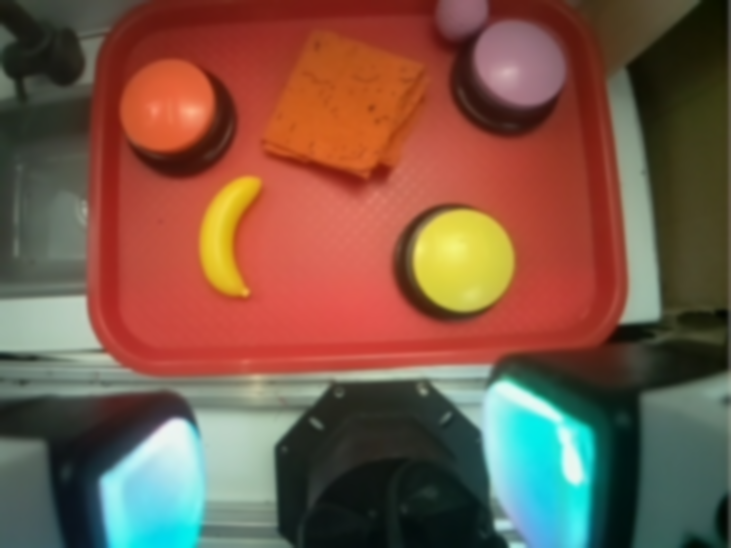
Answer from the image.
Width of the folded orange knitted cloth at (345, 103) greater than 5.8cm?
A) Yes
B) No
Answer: A)
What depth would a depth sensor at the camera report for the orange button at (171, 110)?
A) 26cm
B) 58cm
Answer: A)
